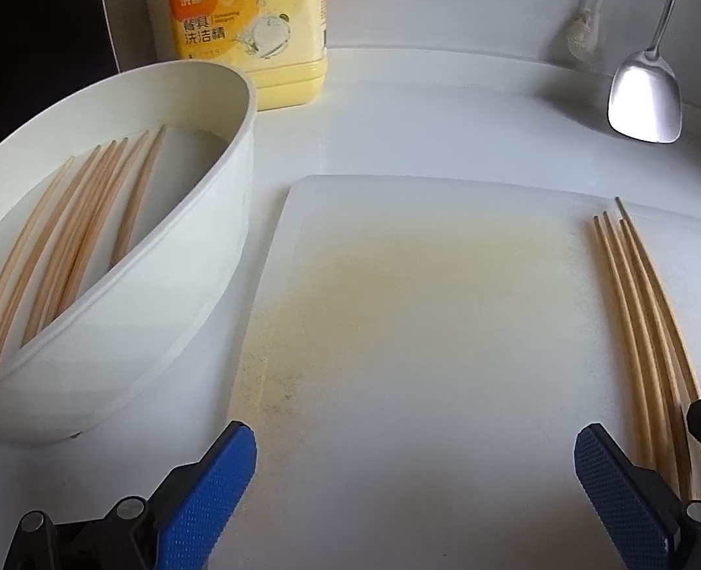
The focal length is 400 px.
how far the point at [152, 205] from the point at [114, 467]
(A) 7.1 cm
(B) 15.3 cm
(B)
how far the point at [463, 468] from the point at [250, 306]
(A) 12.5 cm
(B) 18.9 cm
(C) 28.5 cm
(A)
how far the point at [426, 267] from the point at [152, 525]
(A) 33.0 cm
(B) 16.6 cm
(B)
